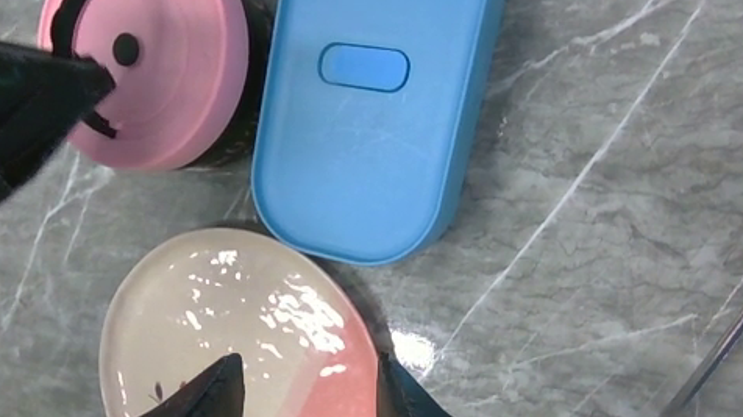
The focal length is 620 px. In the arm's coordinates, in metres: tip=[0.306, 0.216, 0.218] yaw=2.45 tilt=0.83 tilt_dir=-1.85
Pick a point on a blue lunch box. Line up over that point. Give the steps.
Blue lunch box: at (387, 21)
Where the gripper would land: (475, 283)
Gap right in the image ≈ -0.034 m
Gap up in the image ≈ 0.128 m
Image right, in the arm's axes = (cos(yaw), sin(yaw)) = (cos(2.45), sin(2.45)) = (-0.770, 0.638)
Image up, in the arm's axes = (-sin(yaw), cos(yaw)) = (-0.638, -0.770)
Move = gap right × image right + gap up × image up = -0.034 × (-0.770, 0.638) + 0.128 × (-0.638, -0.770) = (-0.055, -0.120) m
Goal = tip + move = (0.306, 0.216) + (-0.055, -0.120) = (0.251, 0.096) m
Length of the move = √((-0.055)² + (-0.120)²) = 0.132 m
Already lined up (within 0.02 m)? 0.132 ≥ 0.02, so no
